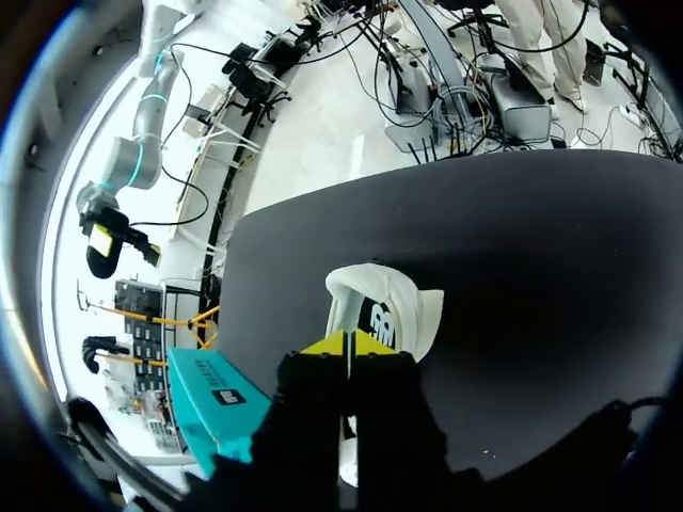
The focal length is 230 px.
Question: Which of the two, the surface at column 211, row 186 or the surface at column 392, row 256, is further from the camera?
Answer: Looks like the surface at column 211, row 186.

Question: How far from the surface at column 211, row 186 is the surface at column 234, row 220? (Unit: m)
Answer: approx 0.77 m

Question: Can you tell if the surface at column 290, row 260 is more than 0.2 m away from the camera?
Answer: Yes

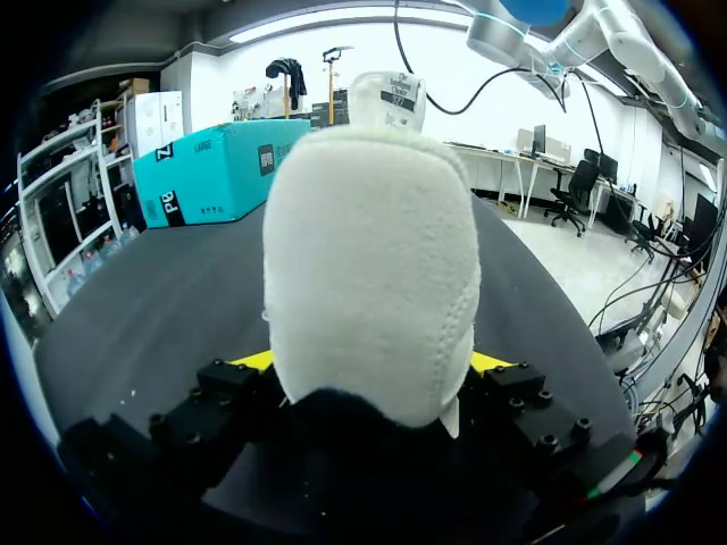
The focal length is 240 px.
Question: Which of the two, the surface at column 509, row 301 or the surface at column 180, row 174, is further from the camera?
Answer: Looks like the surface at column 180, row 174.

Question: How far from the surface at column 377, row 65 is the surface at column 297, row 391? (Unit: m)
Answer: approx 3.17 m

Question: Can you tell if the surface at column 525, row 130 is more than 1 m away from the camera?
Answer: Yes

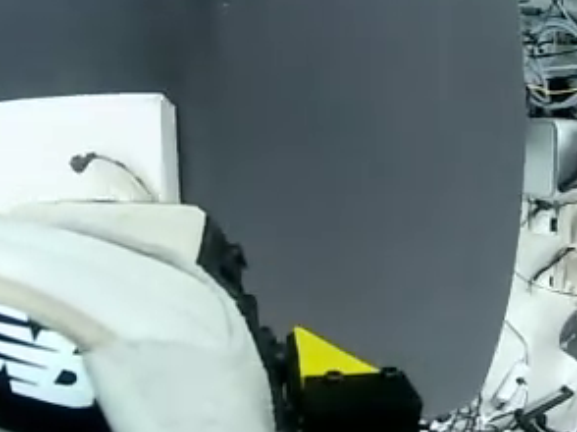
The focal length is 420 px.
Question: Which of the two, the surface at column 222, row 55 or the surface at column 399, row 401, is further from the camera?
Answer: Looks like the surface at column 222, row 55.

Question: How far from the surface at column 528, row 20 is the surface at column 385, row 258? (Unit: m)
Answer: approx 1.08 m

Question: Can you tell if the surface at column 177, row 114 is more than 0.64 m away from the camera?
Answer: No

